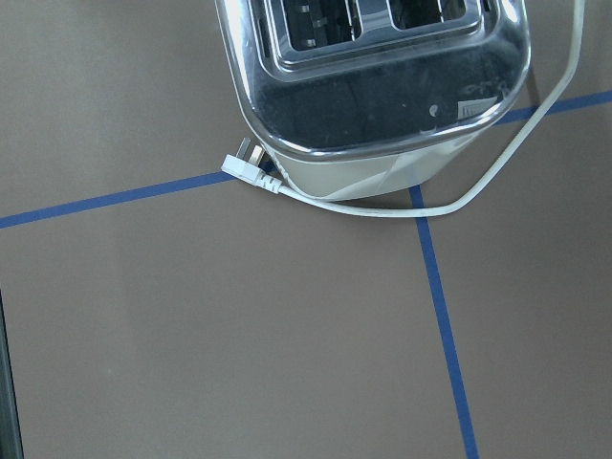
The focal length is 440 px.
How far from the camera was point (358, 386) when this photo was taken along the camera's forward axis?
0.39 metres

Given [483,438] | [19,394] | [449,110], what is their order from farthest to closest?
1. [19,394]
2. [483,438]
3. [449,110]

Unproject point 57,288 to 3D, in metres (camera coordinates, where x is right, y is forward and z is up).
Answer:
(-0.235, 0.419, -0.054)

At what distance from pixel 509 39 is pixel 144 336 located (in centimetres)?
36.8

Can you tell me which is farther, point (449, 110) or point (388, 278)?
point (388, 278)

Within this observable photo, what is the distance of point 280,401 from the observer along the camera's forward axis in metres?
0.40

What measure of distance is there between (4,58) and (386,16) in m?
0.41

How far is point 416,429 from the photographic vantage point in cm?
38.5

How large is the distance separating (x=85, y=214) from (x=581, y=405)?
0.48 meters

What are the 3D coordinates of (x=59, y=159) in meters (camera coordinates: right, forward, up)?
(-0.238, 0.428, 0.070)

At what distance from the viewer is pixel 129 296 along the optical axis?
41.3 cm

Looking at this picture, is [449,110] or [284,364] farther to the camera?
[284,364]

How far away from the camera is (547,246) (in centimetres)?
38.6

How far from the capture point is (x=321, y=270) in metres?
0.40

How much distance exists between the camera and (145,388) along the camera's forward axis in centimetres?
40.6

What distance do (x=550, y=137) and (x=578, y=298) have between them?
14.3 cm

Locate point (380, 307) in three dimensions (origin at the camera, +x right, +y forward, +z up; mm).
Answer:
(66, 394, -68)

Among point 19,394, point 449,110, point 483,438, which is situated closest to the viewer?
point 449,110

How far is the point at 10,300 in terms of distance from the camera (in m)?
0.42

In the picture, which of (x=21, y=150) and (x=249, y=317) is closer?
(x=249, y=317)

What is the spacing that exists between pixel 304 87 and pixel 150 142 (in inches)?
9.75

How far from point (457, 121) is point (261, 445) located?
32.2 centimetres

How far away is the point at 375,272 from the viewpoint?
0.40m
